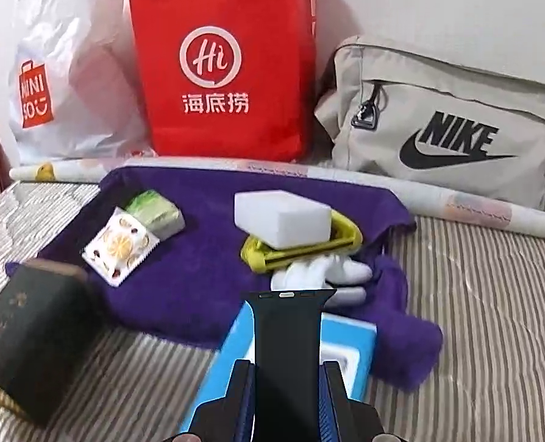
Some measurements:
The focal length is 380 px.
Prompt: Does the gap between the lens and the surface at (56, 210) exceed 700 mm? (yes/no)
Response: No.

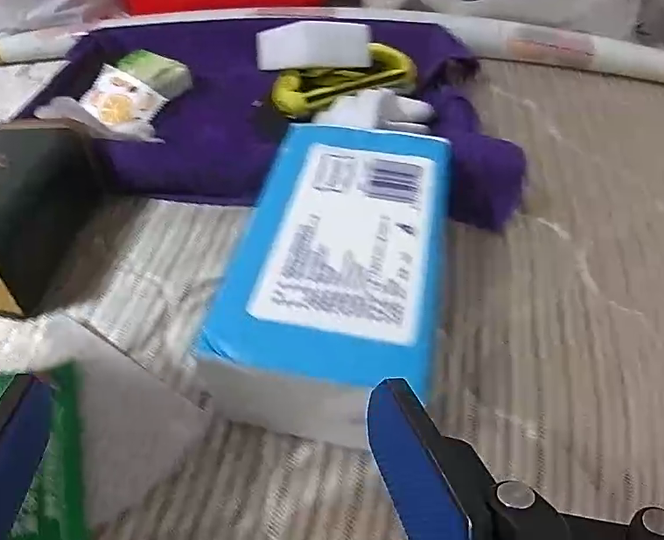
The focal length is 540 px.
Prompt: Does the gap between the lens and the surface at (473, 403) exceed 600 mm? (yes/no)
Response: No.

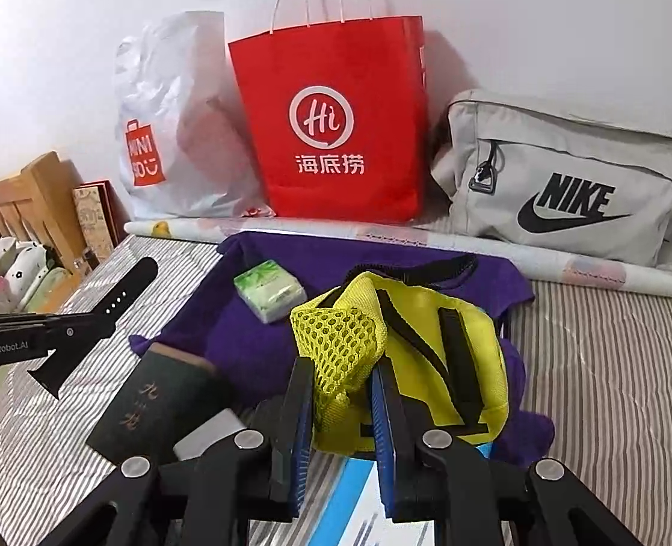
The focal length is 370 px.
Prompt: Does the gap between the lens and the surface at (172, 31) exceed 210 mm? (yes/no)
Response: Yes.

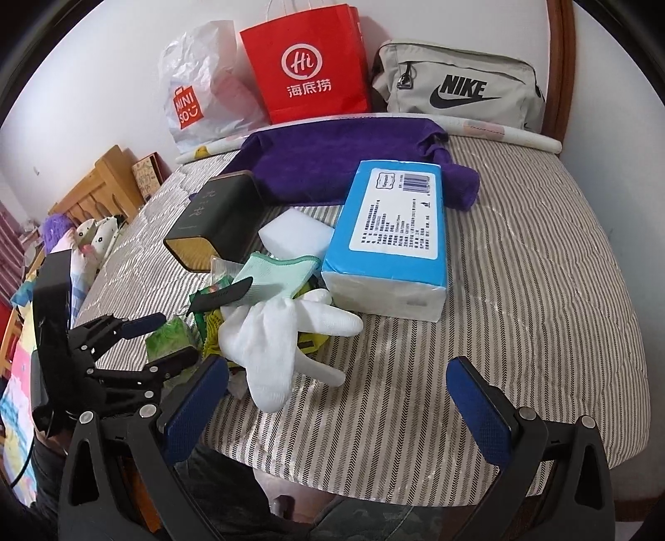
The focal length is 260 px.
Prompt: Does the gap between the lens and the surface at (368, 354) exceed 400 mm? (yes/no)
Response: No.

